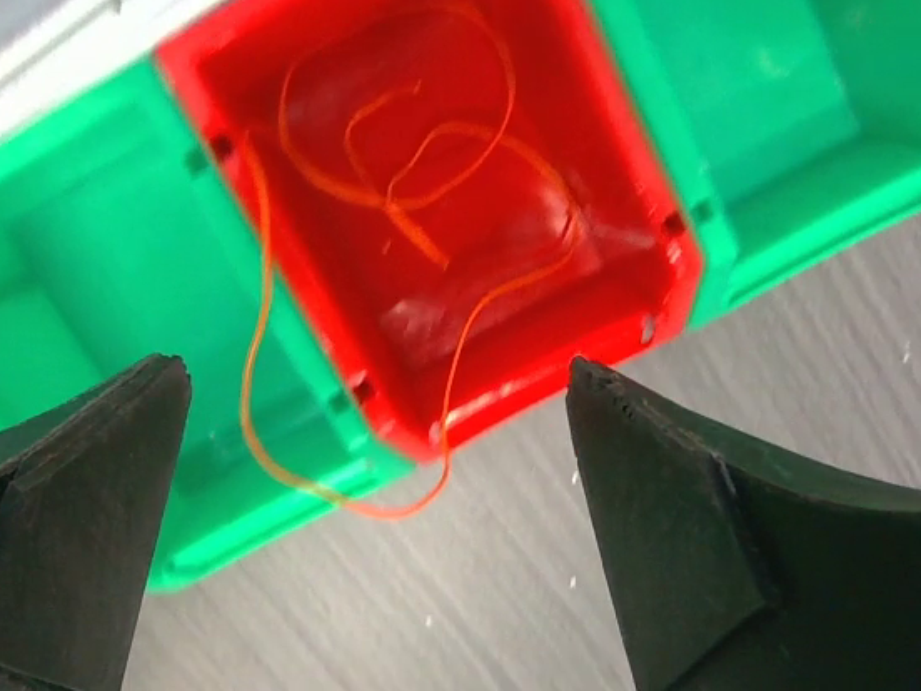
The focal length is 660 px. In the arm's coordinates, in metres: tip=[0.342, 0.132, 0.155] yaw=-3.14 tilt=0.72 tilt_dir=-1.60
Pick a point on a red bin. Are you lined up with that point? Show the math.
Red bin: at (614, 124)
Going straight down, the gripper lands at: (368, 285)
Error right in the image ≈ 0.073 m
Error up in the image ≈ 0.061 m
Image right, in the arm's axes = (cos(yaw), sin(yaw)) = (cos(-3.14), sin(-3.14)) = (-1.000, -0.002)
Image up, in the arm's axes = (-sin(yaw), cos(yaw)) = (0.002, -1.000)
Move = error right * image right + error up * image up = 0.073 * (-1.000, -0.002) + 0.061 * (0.002, -1.000) = (-0.073, -0.061) m
Target = tip + move = (0.342, 0.132) + (-0.073, -0.061) = (0.269, 0.071) m
Length of the move = sqrt((-0.073)^2 + (-0.061)^2) = 0.095 m
Lined up (within 0.02 m)? 0.095 >= 0.02, so no
